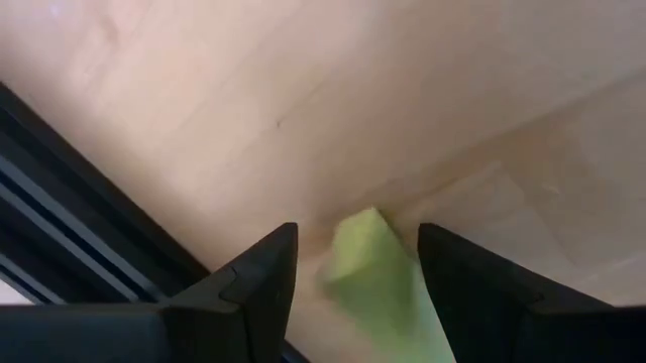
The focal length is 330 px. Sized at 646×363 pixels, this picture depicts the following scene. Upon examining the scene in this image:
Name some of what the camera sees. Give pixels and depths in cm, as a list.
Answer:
- black frame rail (82,202): 12.2 cm
- light green block (373,277): 11.7 cm

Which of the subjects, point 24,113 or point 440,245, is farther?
point 24,113

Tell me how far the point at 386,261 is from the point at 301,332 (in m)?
0.062

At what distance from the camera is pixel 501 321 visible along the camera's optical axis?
64 millimetres

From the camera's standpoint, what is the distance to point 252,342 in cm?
6.5

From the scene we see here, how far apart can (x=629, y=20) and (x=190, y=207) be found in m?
0.140

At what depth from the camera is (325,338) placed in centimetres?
14.7

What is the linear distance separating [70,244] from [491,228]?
152mm

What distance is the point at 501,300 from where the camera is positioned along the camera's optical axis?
0.208 feet

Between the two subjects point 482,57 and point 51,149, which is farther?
point 51,149

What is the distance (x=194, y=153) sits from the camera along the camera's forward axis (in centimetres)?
11.5

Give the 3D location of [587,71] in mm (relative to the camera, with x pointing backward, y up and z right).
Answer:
(-79, 28, 64)

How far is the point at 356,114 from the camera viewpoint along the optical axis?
0.096 metres

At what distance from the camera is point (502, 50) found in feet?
0.263

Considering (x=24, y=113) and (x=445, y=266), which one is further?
(x=24, y=113)

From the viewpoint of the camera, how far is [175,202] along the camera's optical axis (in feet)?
0.418

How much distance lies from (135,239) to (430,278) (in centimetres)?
11.1

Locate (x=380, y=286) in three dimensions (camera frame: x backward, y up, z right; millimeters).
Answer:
(-119, -37, 20)
